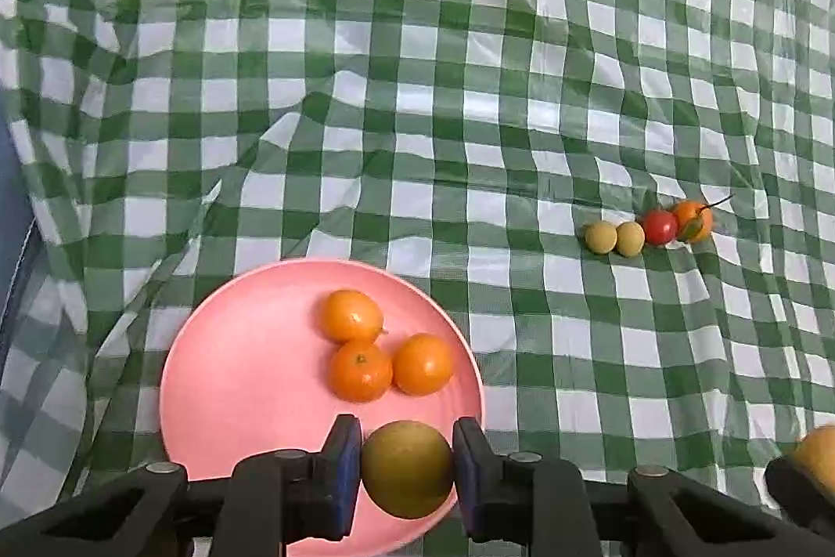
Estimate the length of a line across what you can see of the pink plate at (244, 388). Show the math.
Physical size ≈ 19.2 cm
Edges: (162, 383), (461, 334)
Apparent size = √((461 - 162)² + (383 - 334)²) = 303 px
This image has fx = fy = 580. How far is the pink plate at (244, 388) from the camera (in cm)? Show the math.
Depth = focal length × physical size / apparent size = 580 × 19.2 / 303 = 36.8 cm
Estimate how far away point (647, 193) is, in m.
0.49
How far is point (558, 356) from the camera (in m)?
0.41
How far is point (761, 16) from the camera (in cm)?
51.9
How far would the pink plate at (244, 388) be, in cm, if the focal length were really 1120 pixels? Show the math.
Depth = focal length × physical size / apparent size = 1120 × 19.2 / 303 = 71.0 cm
